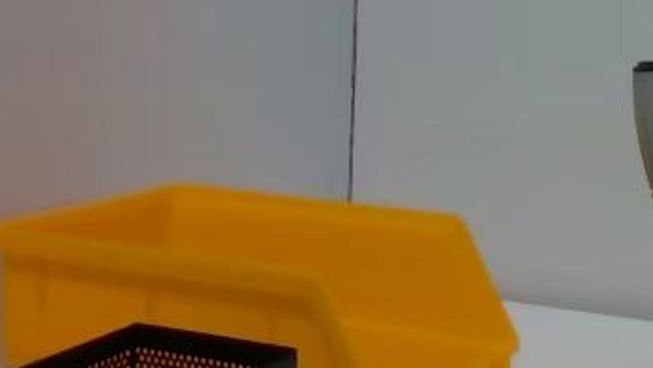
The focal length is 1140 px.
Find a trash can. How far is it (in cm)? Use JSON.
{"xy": [276, 299], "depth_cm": 46.8}
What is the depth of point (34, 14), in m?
0.615
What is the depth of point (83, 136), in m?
0.650
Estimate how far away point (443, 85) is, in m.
0.899
